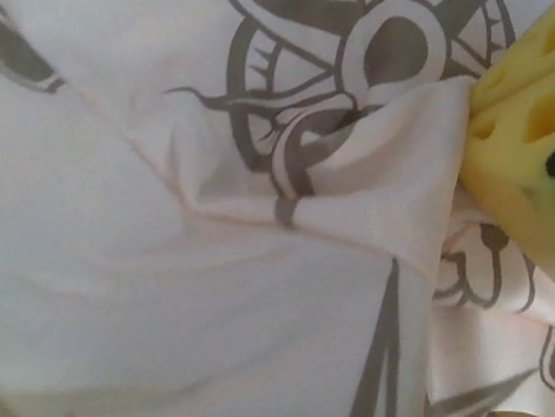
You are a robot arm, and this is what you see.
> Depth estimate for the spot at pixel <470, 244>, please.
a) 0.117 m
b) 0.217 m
a)
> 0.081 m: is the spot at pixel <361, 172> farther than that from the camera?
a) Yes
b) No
a)
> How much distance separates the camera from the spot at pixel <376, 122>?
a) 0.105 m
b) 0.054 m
a)
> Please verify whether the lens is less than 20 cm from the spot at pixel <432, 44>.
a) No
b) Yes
b)
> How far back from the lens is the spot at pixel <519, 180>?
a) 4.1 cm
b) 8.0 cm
b)
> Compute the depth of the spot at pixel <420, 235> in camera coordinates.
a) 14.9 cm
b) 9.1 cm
b)
